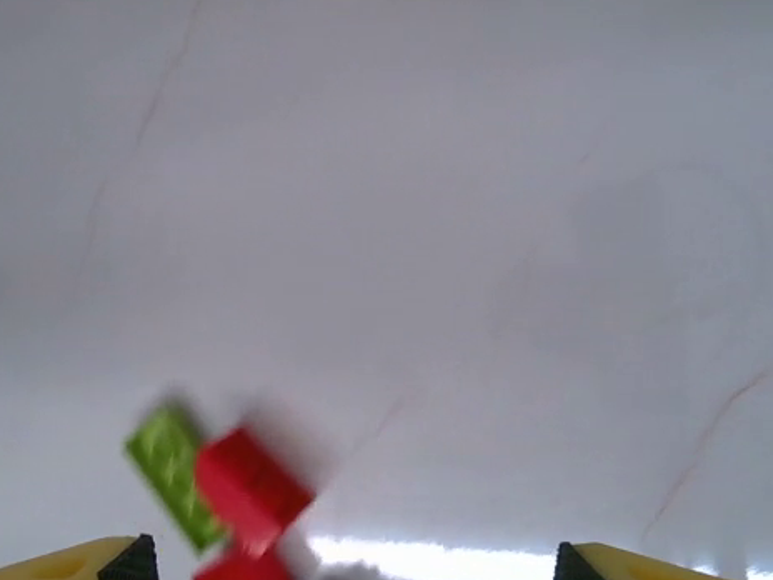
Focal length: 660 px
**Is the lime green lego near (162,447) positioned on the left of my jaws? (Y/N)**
Y

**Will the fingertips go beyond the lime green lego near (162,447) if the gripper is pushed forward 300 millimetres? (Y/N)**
Y

